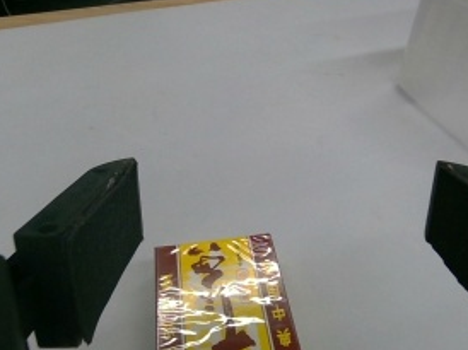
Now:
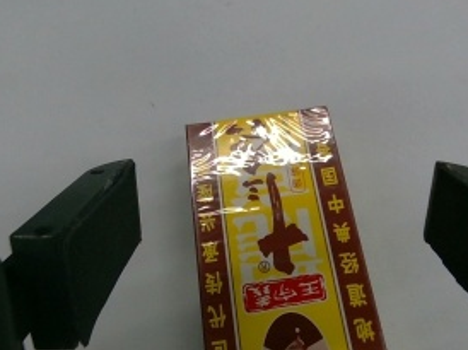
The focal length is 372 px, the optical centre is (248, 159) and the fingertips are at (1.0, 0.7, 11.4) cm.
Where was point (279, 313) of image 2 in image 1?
out of view
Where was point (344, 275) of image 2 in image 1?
out of view
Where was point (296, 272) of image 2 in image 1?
out of view
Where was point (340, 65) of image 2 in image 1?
[282, 203]
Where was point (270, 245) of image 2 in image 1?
[223, 349]
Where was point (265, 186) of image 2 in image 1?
[219, 298]
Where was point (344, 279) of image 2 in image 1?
out of view
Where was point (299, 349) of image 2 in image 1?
out of view
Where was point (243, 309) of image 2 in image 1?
out of view
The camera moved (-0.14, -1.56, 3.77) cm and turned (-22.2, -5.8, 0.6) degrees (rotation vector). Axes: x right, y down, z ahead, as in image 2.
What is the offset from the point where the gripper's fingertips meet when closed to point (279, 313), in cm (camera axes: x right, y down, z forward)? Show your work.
In image 1: out of view, so can't triangulate
Estimated depth ~ 12.4 cm
Right of the camera = (x - centre x) * depth / focal length = (279 - 248) * 12.4 / 372 = 1.0 cm
Down from the camera = (y - centre y) * depth / focal length = (313 - 159) * 12.4 / 372 = 5.1 cm
Offset = (right, down, depth) - fingertips = (1.0, 5.1, 12.4) - (1.0, 0.7, 11.4) = (0.0, 4.4, 1.0) cm
Between the fingers? no
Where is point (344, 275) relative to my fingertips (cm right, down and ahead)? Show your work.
In image 1: out of view, so can't triangulate
Estimated depth ~ 12.8 cm
Right of the camera = (x - centre x) * depth / focal length = (344 - 248) * 12.8 / 372 = 3.3 cm
Down from the camera = (y - centre y) * depth / focal length = (275 - 159) * 12.8 / 372 = 4.0 cm
Offset = (right, down, depth) - fingertips = (3.3, 4.0, 12.8) - (1.0, 0.7, 11.4) = (2.3, 3.3, 1.4) cm
Between the fingers? no
